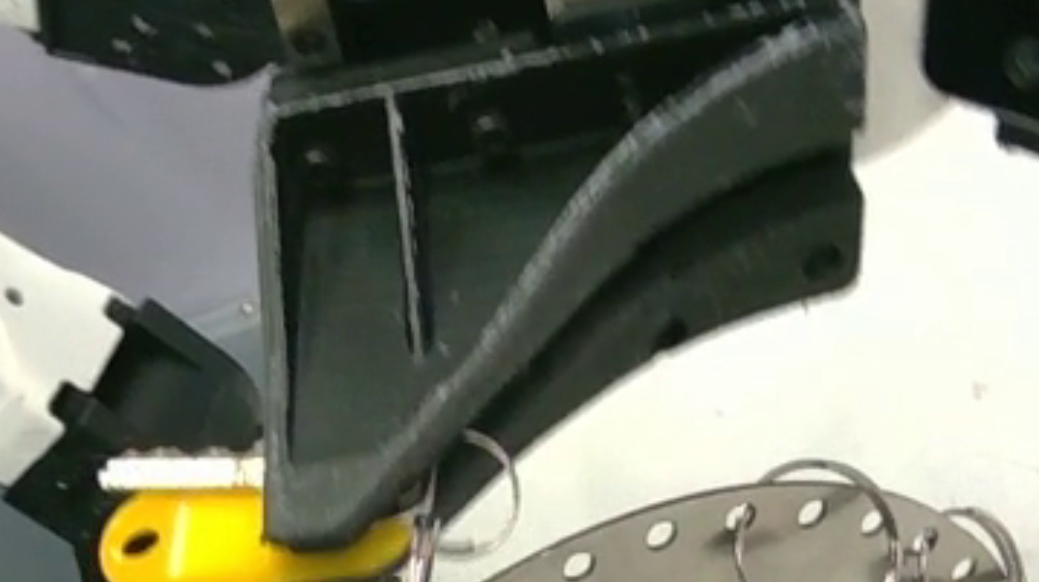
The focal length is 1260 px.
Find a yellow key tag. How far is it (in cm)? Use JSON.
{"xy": [189, 554], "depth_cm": 17.7}
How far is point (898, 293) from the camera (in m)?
0.498
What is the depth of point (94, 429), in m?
0.414
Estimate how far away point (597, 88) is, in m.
0.204
